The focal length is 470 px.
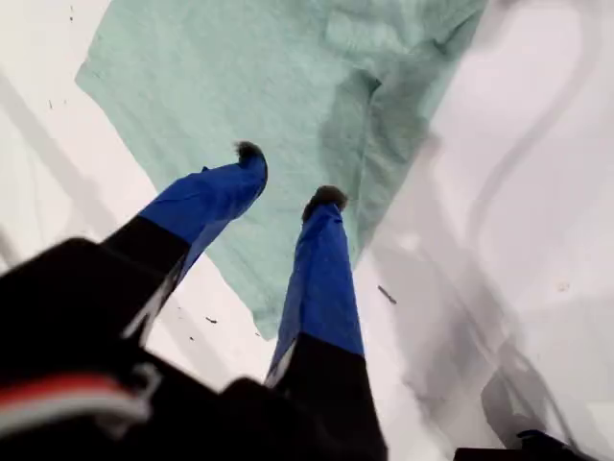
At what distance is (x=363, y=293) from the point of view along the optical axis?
305 millimetres

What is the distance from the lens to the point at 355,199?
28.9 cm

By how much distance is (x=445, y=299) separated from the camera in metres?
0.281

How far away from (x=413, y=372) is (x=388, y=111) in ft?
0.537

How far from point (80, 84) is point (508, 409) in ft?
1.254

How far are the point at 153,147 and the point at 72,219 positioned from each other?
0.130 meters

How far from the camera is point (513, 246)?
255 millimetres

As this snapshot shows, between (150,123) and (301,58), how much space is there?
141 mm

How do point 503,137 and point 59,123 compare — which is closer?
point 503,137

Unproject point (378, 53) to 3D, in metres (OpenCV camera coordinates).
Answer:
(0.039, -0.094, 0.251)

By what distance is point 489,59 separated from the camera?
236 millimetres

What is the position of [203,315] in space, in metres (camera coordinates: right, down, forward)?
(-0.082, 0.070, 0.385)

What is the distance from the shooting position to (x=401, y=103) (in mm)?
259

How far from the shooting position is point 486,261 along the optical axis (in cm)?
26.4

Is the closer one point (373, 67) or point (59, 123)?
point (373, 67)

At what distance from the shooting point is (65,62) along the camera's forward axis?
37.5cm

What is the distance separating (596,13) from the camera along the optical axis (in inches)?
8.35

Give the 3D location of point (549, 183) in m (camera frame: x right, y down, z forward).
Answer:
(0.123, -0.023, 0.239)

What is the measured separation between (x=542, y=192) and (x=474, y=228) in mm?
38

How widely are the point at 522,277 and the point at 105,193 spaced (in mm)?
327
